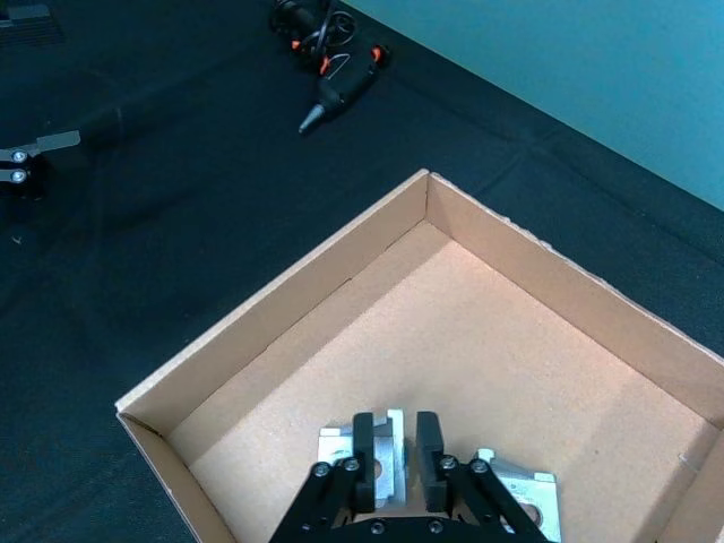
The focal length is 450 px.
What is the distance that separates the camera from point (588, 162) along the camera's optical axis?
31.3cm

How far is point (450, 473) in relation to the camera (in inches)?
5.21

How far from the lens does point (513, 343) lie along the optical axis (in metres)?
0.239

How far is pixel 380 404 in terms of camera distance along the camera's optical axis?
22.4cm

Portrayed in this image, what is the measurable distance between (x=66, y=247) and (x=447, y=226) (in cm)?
25.0

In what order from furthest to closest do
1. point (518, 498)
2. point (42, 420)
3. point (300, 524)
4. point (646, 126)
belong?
1. point (646, 126)
2. point (42, 420)
3. point (518, 498)
4. point (300, 524)

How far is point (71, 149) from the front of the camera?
21.0 cm

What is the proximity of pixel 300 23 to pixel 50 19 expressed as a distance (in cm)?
20.1

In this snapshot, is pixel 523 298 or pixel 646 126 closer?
pixel 523 298

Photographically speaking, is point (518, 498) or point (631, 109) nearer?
point (518, 498)

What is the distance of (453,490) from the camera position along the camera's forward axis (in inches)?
5.13

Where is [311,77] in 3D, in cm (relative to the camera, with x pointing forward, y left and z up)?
(38.7, 4.3, 17.0)

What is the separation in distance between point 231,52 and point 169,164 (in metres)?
0.151

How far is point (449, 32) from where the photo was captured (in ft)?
1.296

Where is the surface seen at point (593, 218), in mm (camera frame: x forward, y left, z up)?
(287, -150, 35)

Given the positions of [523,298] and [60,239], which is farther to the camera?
[60,239]

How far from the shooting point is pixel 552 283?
0.779 ft

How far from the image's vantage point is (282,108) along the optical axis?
366 millimetres

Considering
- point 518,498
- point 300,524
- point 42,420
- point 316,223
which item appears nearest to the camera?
point 300,524

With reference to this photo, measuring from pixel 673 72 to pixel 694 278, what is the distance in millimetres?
140

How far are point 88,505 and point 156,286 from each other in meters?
0.120

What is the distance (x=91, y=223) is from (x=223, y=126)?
12.5 centimetres

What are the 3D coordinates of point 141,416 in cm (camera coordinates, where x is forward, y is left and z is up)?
(19.9, 9.8, -6.5)
